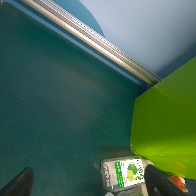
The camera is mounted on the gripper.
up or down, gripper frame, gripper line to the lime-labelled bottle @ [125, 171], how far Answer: Down 164 millimetres.
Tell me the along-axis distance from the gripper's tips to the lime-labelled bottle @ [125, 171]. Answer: 110 millimetres.
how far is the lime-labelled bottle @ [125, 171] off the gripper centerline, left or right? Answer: Right 93 millimetres.
